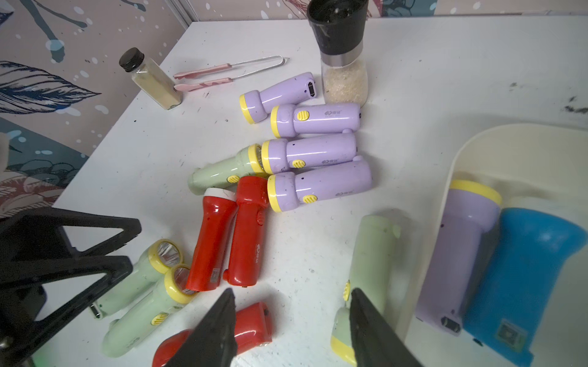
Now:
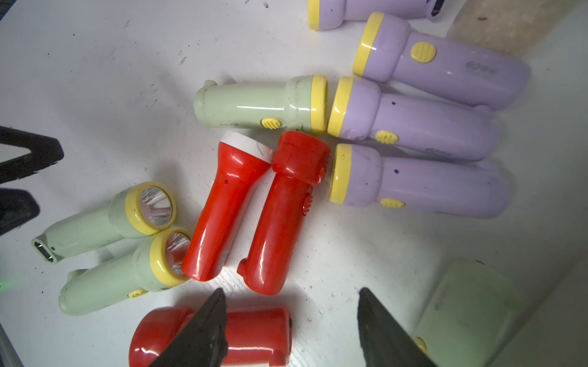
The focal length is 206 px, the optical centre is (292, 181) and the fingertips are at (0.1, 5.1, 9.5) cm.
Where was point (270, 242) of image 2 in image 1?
[241, 247]
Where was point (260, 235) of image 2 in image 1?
[234, 246]
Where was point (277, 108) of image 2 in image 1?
[234, 168]
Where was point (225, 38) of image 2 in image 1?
[205, 144]
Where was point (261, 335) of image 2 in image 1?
[246, 324]
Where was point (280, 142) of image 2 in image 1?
[237, 185]
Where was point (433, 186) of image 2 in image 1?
[324, 178]
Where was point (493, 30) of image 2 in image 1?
[334, 94]
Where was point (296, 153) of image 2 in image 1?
[247, 188]
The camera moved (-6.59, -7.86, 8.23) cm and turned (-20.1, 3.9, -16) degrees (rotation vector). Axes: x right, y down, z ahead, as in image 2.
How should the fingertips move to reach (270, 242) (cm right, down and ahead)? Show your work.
Same point in image 1: (241, 247)
Lens distortion: small
With the camera's turn undone = (241, 247) rotated by (20.1, -3.9, 16) degrees = (222, 156)
Parallax in y = 156 - 242 = -86 px
Pixels from centre = 156 - 181 = -25 px
Depth = (focal length × move down - pixels from centre × move ahead) / parallax = (206 × (-7.86) - (-25) × 8.23) / (-86) = (-1619.16 - (-205.75)) / (-86) = -1413.41 / (-86) = 16.4 cm
Right of the camera ≈ -1.7 cm
Down from the camera ≈ 4.6 cm
From the fingertips = (right, down, depth) - fingertips = (-1.7, 4.6, 16.4) - (0.1, 5.1, 9.5) = (-1.8, -0.5, 6.9) cm
Between the fingers? no
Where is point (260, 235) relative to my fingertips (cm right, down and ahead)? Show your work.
Same point in image 1: (234, 246)
Lens distortion: small
With the camera's turn undone = (234, 246) rotated by (20.1, -3.9, 16) degrees = (215, 153)
Parallax in y = 153 - 235 = -82 px
Pixels from centre = 153 - 181 = -28 px
Depth = (focal length × move down - pixels from centre × move ahead) / parallax = (206 × (-7.86) - (-28) × 8.23) / (-82) = (-1619.16 - (-230.44)) / (-82) = -1388.72 / (-82) = 16.9 cm
Right of the camera ≈ -2.6 cm
Down from the camera ≈ 4.2 cm
From the fingertips = (right, down, depth) - fingertips = (-2.6, 4.2, 16.9) - (0.1, 5.1, 9.5) = (-2.7, -0.9, 7.4) cm
Between the fingers? no
